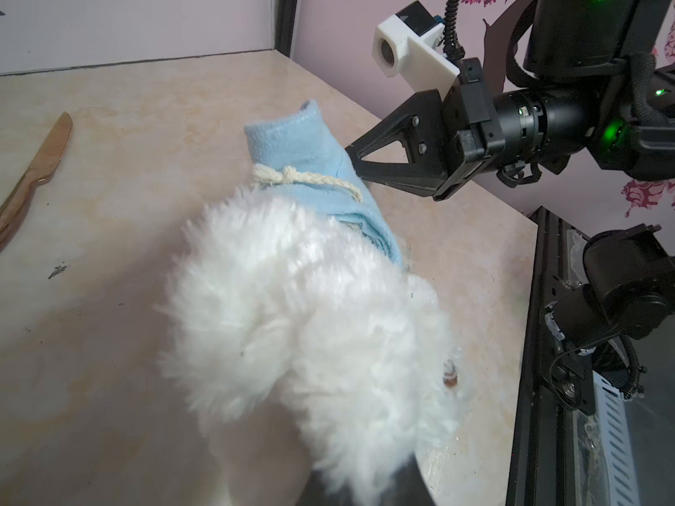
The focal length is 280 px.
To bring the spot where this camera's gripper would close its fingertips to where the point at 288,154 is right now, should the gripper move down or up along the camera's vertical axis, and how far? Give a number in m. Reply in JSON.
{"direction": "up", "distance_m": 0.095}

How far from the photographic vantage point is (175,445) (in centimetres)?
21.0

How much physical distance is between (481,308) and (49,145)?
53.5cm

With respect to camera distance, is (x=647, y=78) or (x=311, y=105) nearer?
(x=311, y=105)

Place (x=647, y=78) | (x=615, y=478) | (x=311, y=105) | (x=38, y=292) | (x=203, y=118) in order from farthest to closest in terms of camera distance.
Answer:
(x=203, y=118) > (x=615, y=478) > (x=38, y=292) > (x=647, y=78) > (x=311, y=105)

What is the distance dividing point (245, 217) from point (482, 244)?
448 millimetres

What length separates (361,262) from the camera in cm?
8.7

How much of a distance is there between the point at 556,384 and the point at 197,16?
31.74 inches

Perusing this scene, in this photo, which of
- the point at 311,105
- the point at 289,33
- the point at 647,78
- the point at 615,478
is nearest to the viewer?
the point at 311,105

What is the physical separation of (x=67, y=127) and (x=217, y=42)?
378 mm

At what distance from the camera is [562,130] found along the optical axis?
0.198m

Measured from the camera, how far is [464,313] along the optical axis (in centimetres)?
35.1

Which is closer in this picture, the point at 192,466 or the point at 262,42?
the point at 192,466

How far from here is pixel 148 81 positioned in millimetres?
458

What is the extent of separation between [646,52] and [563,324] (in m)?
0.287

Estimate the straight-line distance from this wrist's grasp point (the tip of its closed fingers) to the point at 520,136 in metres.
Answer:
0.208

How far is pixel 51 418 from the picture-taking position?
20.4cm

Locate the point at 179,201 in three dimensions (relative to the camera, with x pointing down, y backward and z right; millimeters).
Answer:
(-55, -335, -177)

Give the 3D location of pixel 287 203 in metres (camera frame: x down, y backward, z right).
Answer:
(-0.016, -0.096, -0.016)

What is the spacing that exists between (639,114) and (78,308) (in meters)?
0.442

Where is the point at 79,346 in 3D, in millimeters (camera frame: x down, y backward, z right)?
(65, -231, -191)

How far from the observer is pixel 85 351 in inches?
9.05

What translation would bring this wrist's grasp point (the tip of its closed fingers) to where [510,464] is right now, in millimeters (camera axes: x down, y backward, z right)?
(137, -163, 155)

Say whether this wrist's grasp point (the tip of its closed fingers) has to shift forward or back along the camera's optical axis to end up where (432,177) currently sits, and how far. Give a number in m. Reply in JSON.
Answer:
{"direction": "forward", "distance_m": 0.102}

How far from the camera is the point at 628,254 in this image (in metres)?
0.273

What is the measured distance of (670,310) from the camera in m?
0.247
